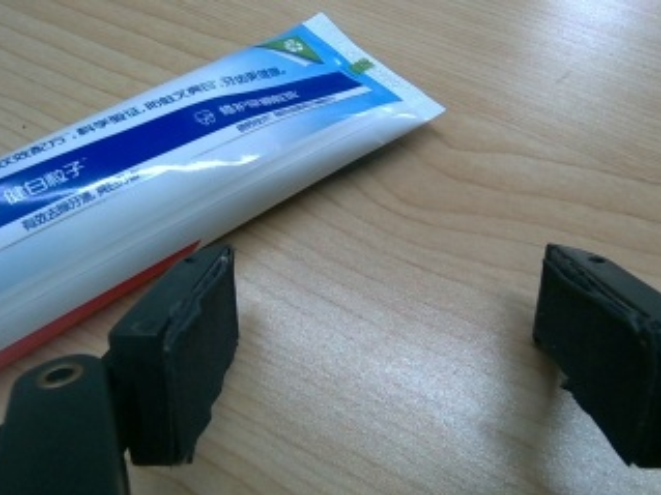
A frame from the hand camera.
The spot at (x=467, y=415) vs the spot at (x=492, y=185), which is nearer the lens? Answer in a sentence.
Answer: I'd say the spot at (x=467, y=415).
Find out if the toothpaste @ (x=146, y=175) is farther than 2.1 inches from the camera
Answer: Yes.
